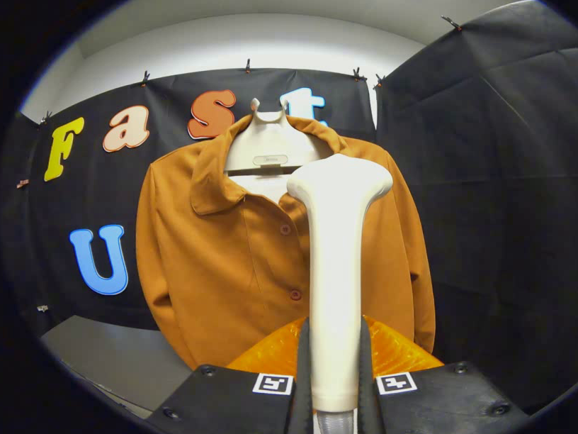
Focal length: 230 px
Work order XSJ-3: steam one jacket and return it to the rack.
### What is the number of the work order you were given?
The work order number is XSJ-3.

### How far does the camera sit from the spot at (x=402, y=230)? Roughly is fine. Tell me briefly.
Depth: 335 millimetres.

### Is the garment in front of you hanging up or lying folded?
It is hanging up.

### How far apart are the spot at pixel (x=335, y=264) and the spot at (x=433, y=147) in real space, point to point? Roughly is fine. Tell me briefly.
Close to 829 millimetres.

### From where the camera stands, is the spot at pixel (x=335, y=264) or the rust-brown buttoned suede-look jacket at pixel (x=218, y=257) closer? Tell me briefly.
The spot at pixel (x=335, y=264) is closer to the camera.

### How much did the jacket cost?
I can't tell from the photo.

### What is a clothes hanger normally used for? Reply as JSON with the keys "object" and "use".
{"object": "clothes hanger", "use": "hanging up clothes"}

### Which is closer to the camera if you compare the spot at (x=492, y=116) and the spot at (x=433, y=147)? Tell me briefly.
It's the spot at (x=492, y=116).

